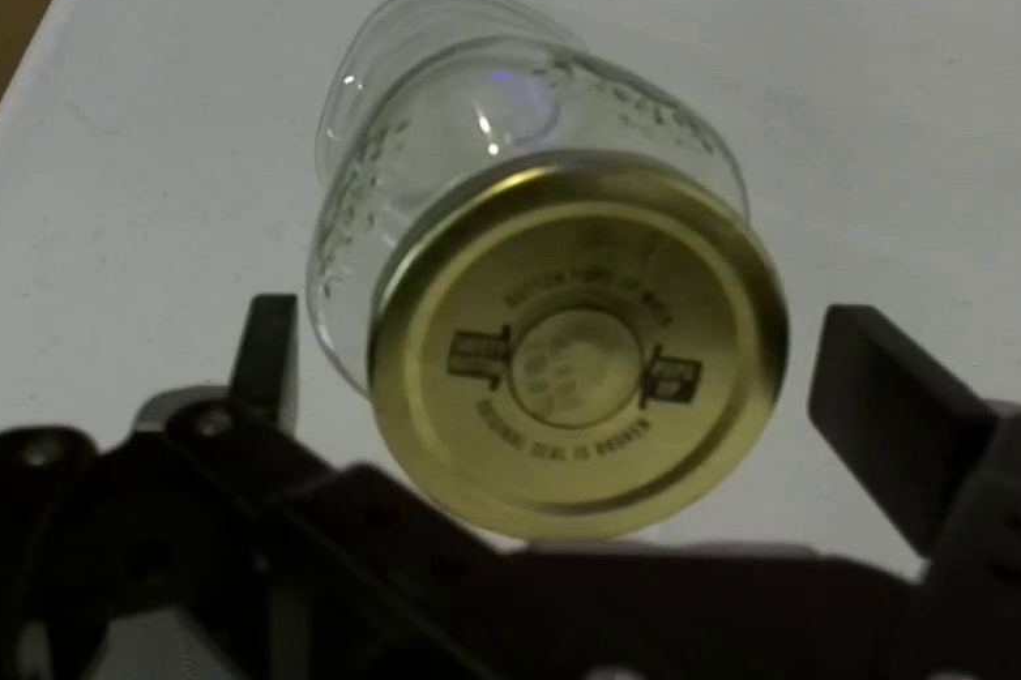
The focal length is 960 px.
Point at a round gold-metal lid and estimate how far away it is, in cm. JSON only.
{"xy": [581, 323], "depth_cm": 14.0}
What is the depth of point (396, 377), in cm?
14.3
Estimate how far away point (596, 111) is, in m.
0.16
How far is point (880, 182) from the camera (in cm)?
33.2
